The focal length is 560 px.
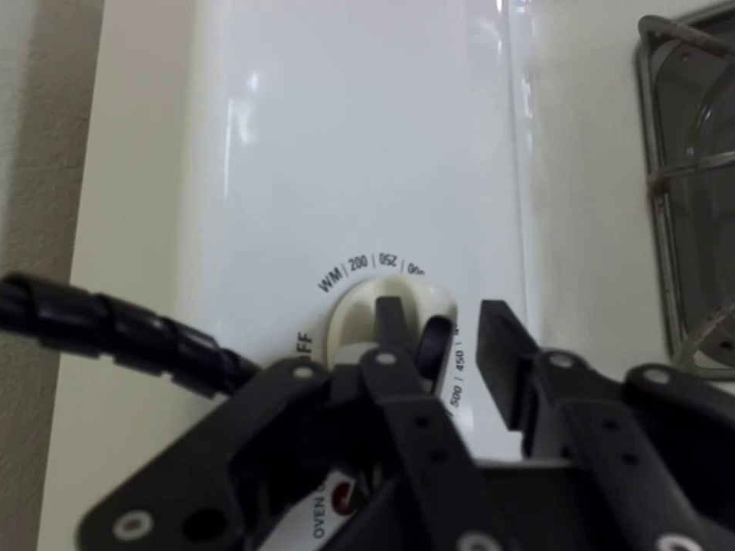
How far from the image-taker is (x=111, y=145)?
0.194 metres

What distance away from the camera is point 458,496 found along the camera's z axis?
0.077 m

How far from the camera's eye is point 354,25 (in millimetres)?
211

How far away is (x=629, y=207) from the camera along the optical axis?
0.356 m

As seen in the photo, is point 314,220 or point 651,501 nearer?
point 651,501

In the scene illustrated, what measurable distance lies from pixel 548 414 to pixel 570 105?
12.76 inches

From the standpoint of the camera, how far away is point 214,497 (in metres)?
0.085

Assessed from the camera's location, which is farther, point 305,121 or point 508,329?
point 305,121

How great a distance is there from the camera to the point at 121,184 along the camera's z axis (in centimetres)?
18.4

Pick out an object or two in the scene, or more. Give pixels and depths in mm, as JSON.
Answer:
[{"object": "cream oven knob", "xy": [352, 317], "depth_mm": 179}]

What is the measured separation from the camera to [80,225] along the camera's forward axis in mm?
197

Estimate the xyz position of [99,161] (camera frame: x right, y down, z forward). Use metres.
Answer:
(-0.097, -0.041, 0.198)

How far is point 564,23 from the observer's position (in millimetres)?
400

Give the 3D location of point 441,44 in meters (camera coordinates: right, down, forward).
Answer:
(0.031, -0.098, 0.240)

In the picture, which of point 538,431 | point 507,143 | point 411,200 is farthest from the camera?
point 507,143

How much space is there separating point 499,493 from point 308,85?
14.9 cm

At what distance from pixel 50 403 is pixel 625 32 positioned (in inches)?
16.41

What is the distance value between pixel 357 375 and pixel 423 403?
27 millimetres
